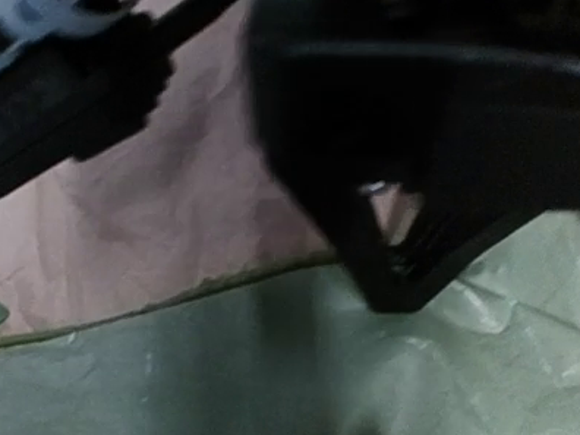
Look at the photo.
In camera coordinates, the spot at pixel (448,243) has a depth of 12 cm.
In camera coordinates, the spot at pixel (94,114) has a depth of 8 cm.
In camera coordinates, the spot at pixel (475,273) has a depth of 14 cm.
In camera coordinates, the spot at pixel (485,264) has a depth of 14 cm.
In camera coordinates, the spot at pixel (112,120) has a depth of 8 cm.
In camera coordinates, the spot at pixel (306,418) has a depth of 15 cm.
